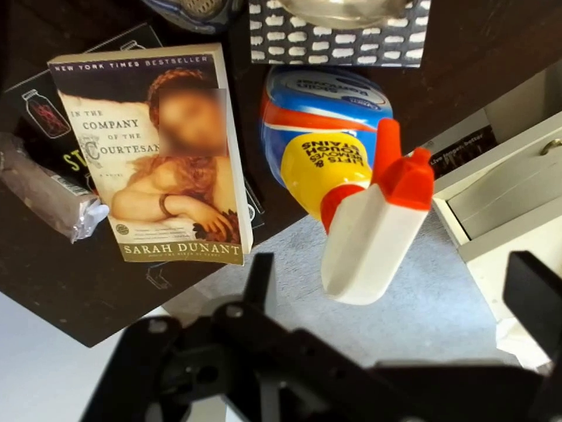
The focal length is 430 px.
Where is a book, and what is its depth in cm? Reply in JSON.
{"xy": [146, 100], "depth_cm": 35.0}
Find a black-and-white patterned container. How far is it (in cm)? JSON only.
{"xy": [289, 41], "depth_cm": 26.6}
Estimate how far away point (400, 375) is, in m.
0.093
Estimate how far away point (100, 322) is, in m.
0.557
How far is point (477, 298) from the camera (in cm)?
189.2
